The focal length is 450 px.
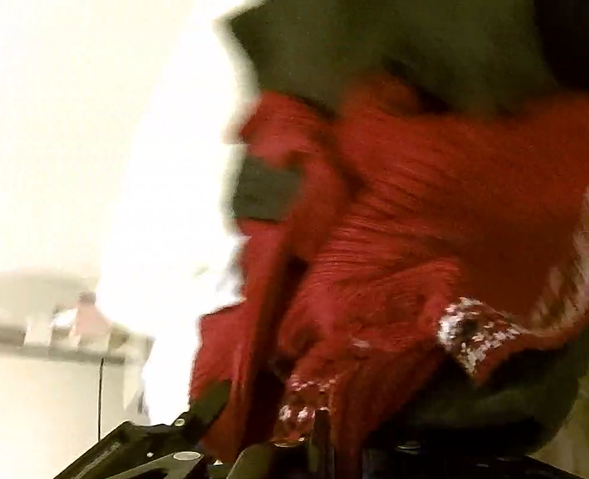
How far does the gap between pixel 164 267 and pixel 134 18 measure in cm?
48.1

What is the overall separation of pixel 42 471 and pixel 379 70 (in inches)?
85.21

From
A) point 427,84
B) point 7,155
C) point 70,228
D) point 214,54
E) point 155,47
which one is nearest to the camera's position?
point 427,84

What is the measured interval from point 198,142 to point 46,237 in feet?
2.694

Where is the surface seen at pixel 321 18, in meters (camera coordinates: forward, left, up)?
(0.256, -0.014, 0.135)

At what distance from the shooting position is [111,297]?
1.169 metres

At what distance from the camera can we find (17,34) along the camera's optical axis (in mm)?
608

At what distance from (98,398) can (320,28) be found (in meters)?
2.070

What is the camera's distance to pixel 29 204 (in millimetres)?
1040

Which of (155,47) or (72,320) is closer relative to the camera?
(155,47)

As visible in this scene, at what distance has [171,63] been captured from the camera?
21.51 inches

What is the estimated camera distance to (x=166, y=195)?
724mm

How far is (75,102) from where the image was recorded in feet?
2.536

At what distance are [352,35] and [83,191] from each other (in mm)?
937

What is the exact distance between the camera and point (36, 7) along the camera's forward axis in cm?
57.0

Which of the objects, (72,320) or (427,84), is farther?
(72,320)

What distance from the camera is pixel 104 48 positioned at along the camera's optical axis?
67.1cm

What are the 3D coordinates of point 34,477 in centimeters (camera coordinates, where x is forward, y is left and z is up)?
(163.9, 121.4, -100.7)

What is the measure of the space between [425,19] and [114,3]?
1.874 feet

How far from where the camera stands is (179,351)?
758mm

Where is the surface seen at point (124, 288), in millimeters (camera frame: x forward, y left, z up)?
(1089, 424, -111)

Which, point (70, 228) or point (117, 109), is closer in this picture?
point (117, 109)

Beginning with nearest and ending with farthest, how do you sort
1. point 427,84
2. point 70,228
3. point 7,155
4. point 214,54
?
point 427,84 < point 214,54 < point 7,155 < point 70,228
